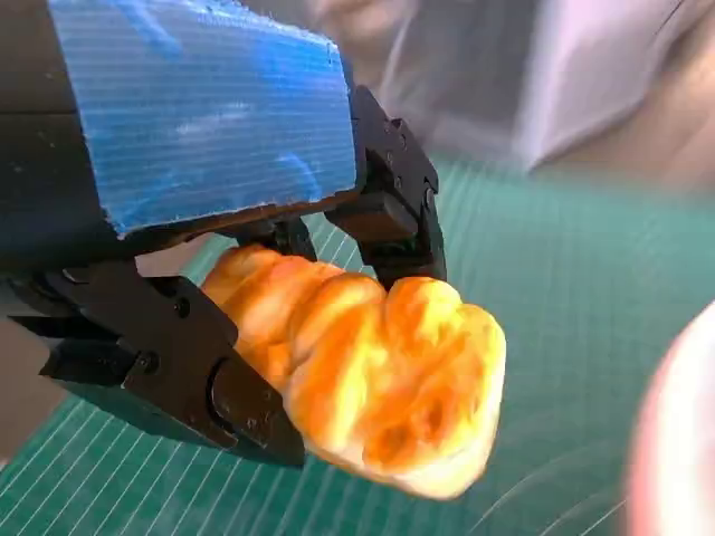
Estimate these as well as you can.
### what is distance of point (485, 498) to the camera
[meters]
About 0.164 meters

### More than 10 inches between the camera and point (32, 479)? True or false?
False

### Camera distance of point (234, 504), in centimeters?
About 16.9 centimeters

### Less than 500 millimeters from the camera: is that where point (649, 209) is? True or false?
True

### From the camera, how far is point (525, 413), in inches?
About 7.3 inches

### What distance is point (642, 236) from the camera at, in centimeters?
About 25.5 centimeters

